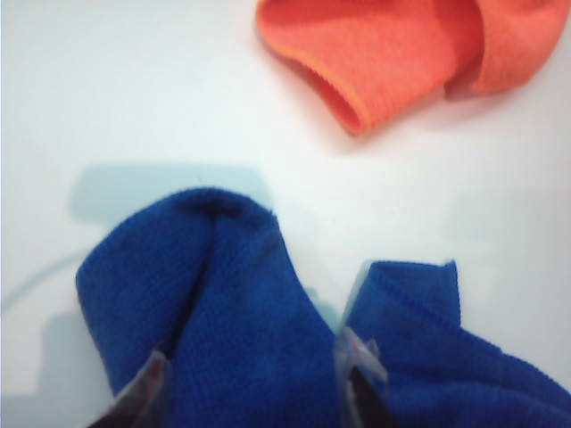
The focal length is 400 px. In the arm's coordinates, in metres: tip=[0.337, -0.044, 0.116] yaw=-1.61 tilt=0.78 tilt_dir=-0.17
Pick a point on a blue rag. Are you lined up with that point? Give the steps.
Blue rag: pixel (193, 278)
Where the gripper would land if lowered vertically: (248, 360)
Gap right in the picture ≈ -0.021 m
Gap up in the picture ≈ 0.028 m
Picture right, in the arm's axes = (cos(yaw), sin(yaw)) = (cos(-1.61), sin(-1.61)) = (-0.039, -0.999)
Picture up, in the arm's axes = (-sin(yaw), cos(yaw)) = (0.999, -0.039)
Move = gap right × picture right + gap up × picture up = -0.021 × (-0.039, -0.999) + 0.028 × (0.999, -0.039) = (0.029, 0.020) m
Goal = tip + move = (0.337, -0.044) + (0.029, 0.020) = (0.366, -0.024) m
Length of the move = √(0.029² + 0.020²) = 0.035 m
Lined up (within 0.02 m)? 0.035 ≥ 0.02, so no
